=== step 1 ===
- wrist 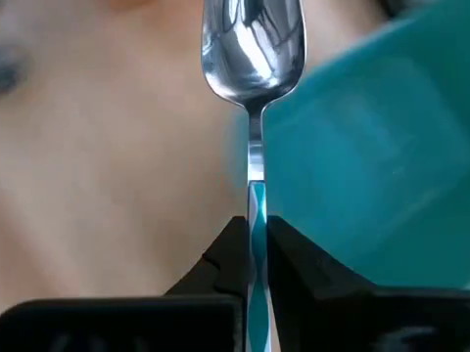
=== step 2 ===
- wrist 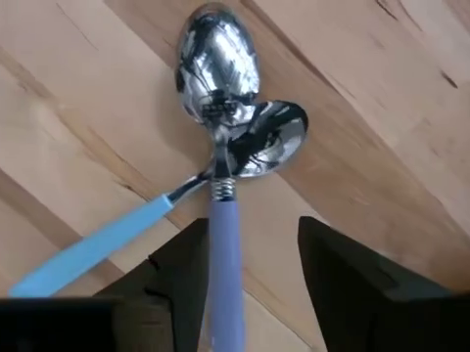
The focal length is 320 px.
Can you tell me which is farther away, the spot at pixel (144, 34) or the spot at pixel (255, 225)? The spot at pixel (255, 225)
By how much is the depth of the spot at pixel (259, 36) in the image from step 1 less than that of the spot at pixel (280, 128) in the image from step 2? 2.7 centimetres
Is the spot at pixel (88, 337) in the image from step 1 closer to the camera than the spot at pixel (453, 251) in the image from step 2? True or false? True
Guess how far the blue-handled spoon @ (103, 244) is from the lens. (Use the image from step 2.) 15.1 centimetres
